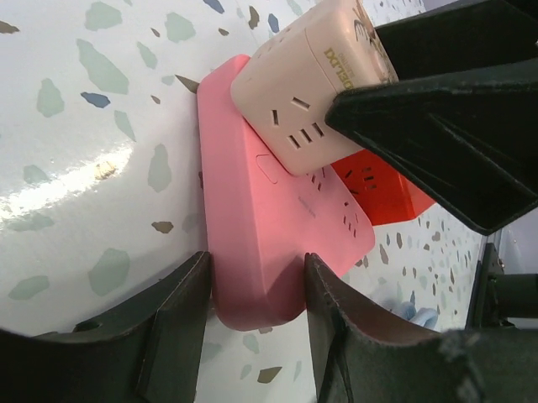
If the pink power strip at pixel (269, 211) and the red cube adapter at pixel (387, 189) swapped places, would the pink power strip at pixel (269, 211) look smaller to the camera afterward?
yes

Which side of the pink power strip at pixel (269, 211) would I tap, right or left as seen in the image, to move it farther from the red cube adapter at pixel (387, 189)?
right

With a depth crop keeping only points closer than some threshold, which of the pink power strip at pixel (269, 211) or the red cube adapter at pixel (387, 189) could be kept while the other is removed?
the pink power strip

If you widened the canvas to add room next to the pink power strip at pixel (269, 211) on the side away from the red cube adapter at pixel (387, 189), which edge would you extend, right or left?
left

